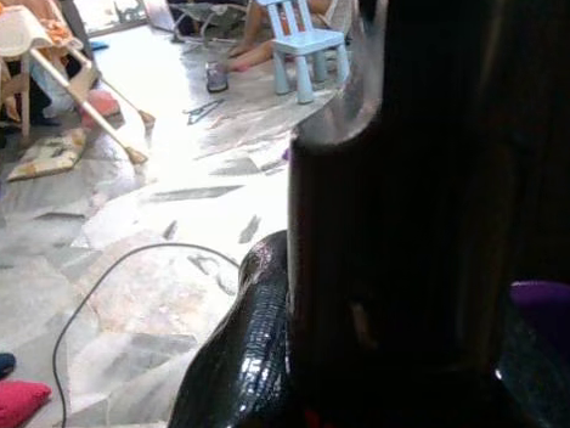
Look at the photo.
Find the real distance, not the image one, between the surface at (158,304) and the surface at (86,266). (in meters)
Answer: 0.35
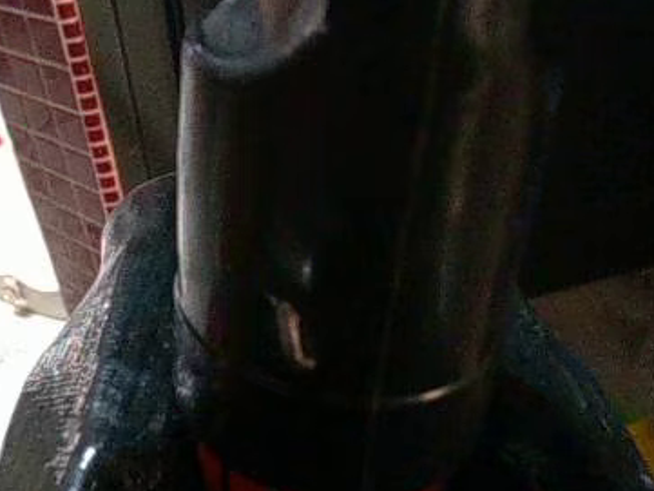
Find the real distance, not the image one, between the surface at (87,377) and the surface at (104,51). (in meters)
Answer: 0.70
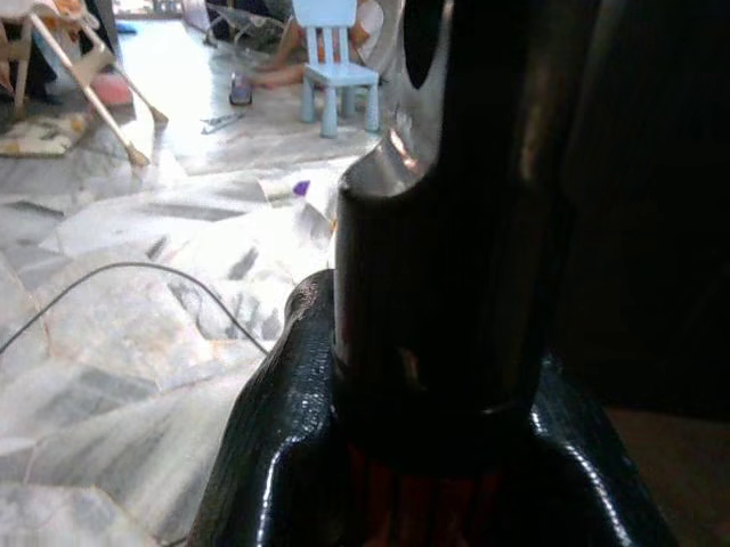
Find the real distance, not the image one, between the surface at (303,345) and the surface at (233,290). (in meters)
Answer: 1.27
